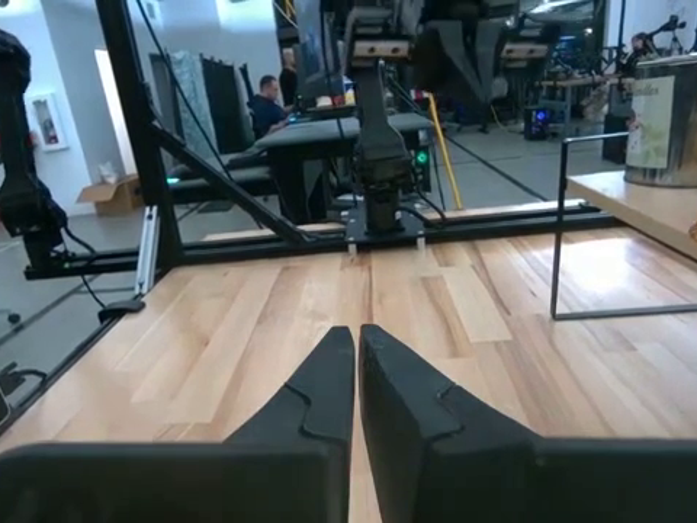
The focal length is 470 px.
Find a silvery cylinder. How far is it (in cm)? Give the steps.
Location: (690, 87)
Edges: (683, 187), (696, 56)
Size in the image = √((696 - 683)² + (187 - 56)²) = 132 px
Real size ≈ 9.1 cm
Distance = focal length × real size / size in the image = 470 × 9.1 / 132 = 32.4 cm
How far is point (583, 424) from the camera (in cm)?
33.8
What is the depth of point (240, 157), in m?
1.39
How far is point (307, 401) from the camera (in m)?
0.07
